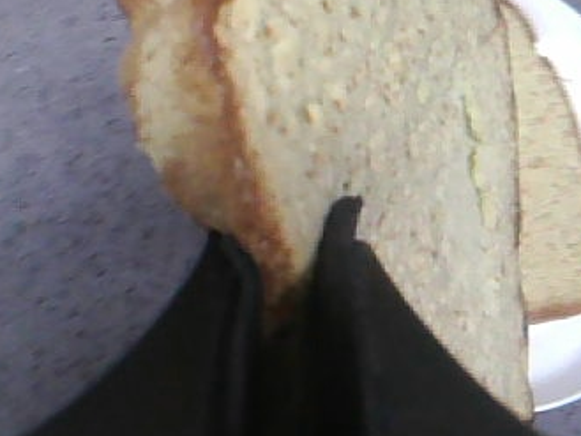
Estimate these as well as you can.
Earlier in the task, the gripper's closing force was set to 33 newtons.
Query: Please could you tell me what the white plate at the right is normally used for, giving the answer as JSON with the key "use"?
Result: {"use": "holding or serving food"}
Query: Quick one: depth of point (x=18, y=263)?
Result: approximately 0.310 meters
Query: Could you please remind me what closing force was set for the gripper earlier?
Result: The gripper's closing force was set to 33 newtons.
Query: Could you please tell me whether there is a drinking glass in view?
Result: No, there is no drinking glass in view.
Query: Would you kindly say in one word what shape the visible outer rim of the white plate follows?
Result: Curved
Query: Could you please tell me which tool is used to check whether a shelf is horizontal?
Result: A spirit level
